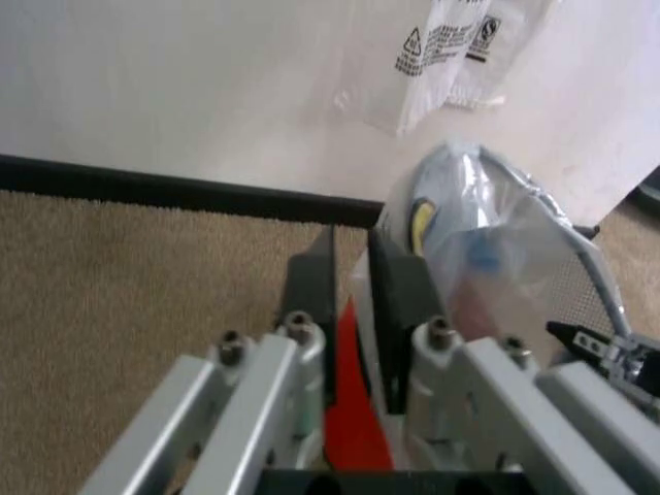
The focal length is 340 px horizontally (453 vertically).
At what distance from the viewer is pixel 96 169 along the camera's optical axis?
1.578 ft

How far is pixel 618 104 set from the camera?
0.51 meters

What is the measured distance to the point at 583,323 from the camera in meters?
0.32

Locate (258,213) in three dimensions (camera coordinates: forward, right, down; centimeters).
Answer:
(56.4, -11.4, -4.7)

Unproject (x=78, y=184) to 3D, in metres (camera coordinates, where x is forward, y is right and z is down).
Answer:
(0.490, -0.364, -0.074)

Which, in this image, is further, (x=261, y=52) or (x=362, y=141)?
(x=362, y=141)

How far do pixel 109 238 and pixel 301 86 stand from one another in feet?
1.08

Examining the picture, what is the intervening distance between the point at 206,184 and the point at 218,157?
46 mm

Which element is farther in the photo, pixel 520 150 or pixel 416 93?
pixel 520 150

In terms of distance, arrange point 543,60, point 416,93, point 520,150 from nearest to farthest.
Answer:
point 416,93 → point 543,60 → point 520,150

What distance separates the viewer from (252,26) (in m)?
0.38

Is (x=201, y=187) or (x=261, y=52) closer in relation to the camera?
(x=261, y=52)

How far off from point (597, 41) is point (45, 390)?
0.76 m

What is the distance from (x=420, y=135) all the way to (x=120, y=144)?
429mm

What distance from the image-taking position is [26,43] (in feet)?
1.20

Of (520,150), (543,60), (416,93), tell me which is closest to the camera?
(416,93)

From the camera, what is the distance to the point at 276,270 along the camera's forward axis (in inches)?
20.98

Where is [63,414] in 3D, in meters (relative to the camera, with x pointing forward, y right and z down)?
(0.385, -0.303, 0.141)

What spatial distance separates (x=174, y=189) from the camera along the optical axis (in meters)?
0.52

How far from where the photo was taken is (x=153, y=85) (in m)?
0.41

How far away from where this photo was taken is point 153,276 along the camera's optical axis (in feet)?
1.59

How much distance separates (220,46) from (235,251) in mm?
231

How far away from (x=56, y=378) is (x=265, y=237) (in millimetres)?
303
